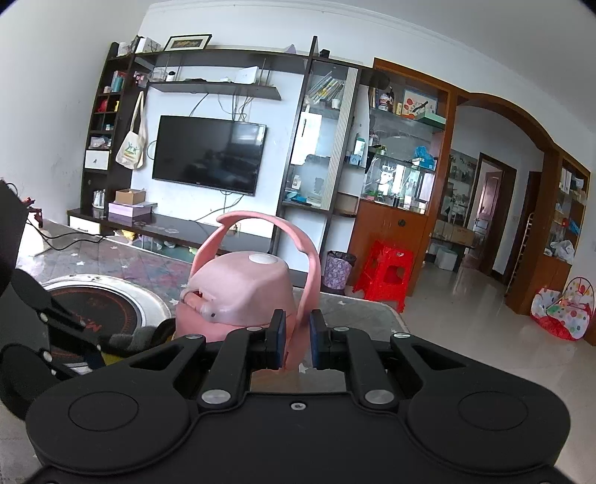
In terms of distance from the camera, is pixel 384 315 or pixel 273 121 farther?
pixel 273 121

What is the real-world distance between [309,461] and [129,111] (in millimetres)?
2944

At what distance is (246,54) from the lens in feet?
6.090

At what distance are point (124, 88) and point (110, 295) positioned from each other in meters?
2.483

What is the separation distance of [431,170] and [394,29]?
4.866ft

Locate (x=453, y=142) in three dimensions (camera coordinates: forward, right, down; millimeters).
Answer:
(3670, 2445, -1651)

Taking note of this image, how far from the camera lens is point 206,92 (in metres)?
2.187

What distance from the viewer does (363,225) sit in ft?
7.887

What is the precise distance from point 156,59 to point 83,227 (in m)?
1.739

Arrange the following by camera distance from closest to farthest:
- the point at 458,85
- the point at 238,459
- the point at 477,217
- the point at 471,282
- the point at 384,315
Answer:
the point at 238,459 < the point at 384,315 < the point at 458,85 < the point at 471,282 < the point at 477,217

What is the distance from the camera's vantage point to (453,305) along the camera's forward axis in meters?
2.622

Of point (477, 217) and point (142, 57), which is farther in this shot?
point (477, 217)

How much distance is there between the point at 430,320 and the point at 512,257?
295.7cm

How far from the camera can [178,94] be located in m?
2.218

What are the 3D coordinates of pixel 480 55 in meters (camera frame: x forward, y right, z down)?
(1.965, 1.970, -2.072)

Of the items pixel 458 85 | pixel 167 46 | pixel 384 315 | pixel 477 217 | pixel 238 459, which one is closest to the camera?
pixel 238 459

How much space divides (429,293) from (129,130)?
3591 mm

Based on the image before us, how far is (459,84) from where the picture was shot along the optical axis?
210.2cm

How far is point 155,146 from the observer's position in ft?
7.551

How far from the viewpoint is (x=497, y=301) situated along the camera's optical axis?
9.744ft

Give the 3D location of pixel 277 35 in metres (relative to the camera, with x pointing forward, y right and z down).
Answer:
(2.049, -0.187, -1.981)

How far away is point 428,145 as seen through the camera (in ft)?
8.020

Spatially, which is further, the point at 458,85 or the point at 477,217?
the point at 477,217
